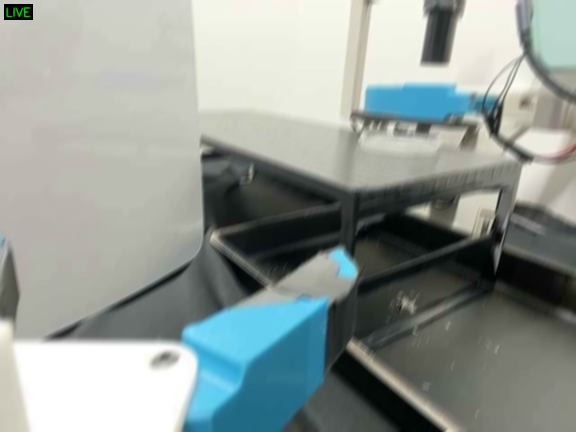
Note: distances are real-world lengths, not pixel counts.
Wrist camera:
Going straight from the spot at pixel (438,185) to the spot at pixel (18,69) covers 33.1 cm.
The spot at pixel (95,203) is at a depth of 36.0 cm.
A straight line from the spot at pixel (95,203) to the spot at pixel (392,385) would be 28.4 cm long.
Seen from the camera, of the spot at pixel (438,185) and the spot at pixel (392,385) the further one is the spot at pixel (438,185).
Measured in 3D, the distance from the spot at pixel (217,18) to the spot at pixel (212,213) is 72.2 cm.
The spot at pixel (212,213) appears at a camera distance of 65.0 cm.
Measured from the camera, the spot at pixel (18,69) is 28.9 cm away.
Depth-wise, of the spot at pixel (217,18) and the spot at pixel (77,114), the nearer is the spot at pixel (77,114).
